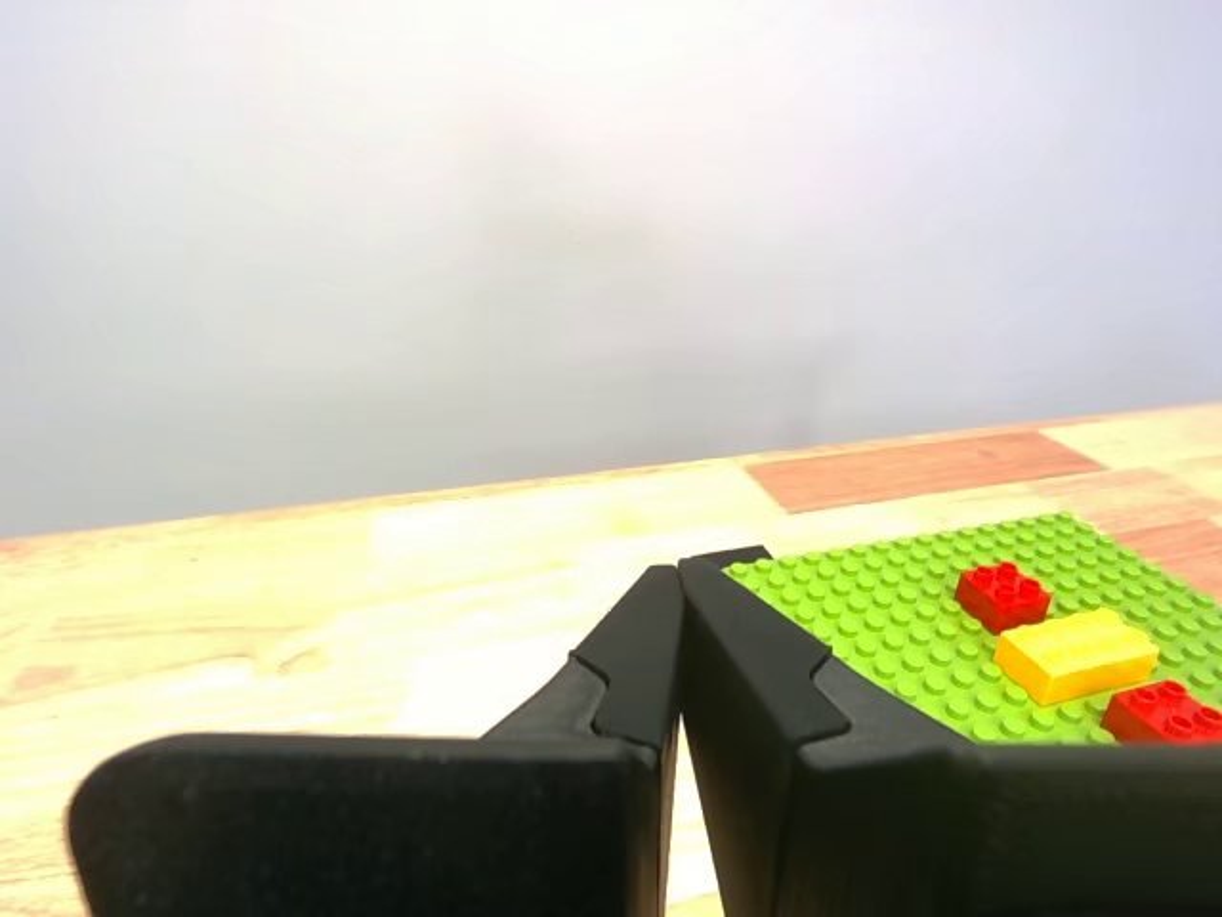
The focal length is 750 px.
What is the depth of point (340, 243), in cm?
90.5
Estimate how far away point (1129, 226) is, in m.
1.24
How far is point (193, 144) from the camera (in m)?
0.81
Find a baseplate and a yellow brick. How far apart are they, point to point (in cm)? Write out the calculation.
Baseplate: at (875, 600), depth: about 40.7 cm
Yellow brick: at (1072, 658), depth: about 33.9 cm
Difference across the image: about 6.7 cm
Depth difference = 40.7 - 33.9 = 6.8 cm
Straight-line distance = sqrt(difference across the image^2 + depth difference^2) = sqrt(6.7^2 + 6.8^2) = 9.5 cm
